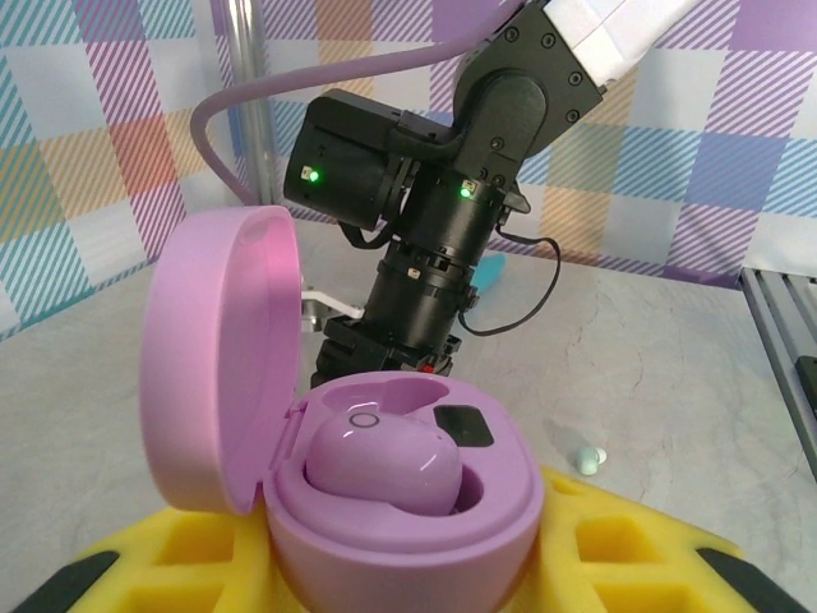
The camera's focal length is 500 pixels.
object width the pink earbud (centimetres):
1.2
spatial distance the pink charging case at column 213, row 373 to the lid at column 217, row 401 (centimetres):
0.4
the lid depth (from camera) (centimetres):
5.2
